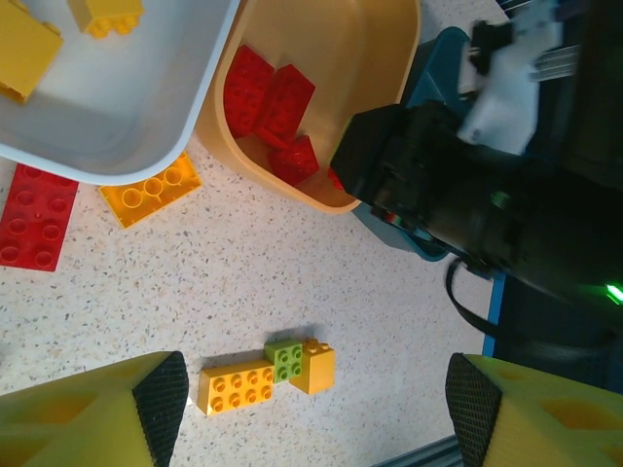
<question>Could you work out how far sideways the hand must move to line up with the small green brick at pixel (284, 354) (cm)? Number only. Use signs: + is right.</question>
<answer>-2.9</answer>
<question>Could you work out how far sideways the hand must move to line up with the orange bin at pixel (353, 46) (cm)? Number only. Count right as positive.</question>
<answer>3.6</answer>
<question>If we only count the gripper's forward direction, how far is the orange bin at pixel (353, 46) from the fingertips (cm)? Number only.</question>
<answer>37.2</answer>
<question>Moving forward 43 centimetres along where it's aimed, does the hand stay short of the small green brick at pixel (284, 354)?</question>
<answer>No.</answer>
